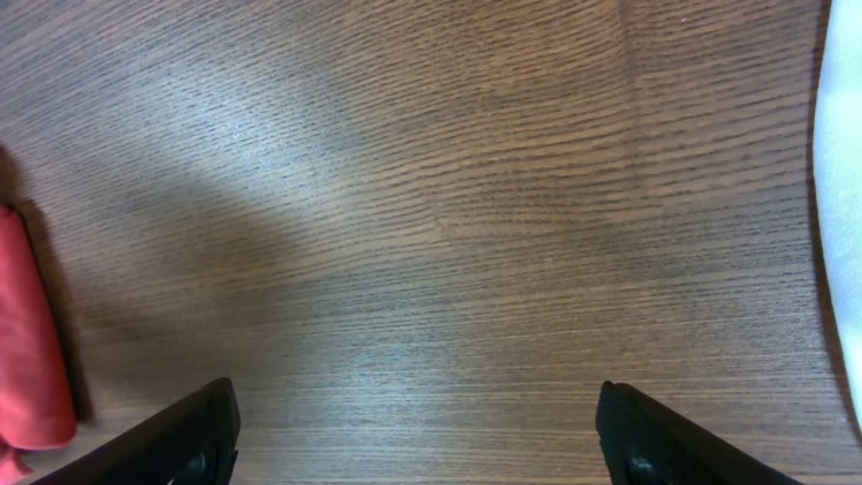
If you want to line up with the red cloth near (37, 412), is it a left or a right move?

left

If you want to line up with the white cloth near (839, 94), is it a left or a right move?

right

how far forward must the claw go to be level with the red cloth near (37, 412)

117 mm

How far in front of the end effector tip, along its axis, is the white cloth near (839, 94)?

64 mm

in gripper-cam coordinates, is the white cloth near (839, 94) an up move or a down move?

up

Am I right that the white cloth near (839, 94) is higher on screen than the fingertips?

yes

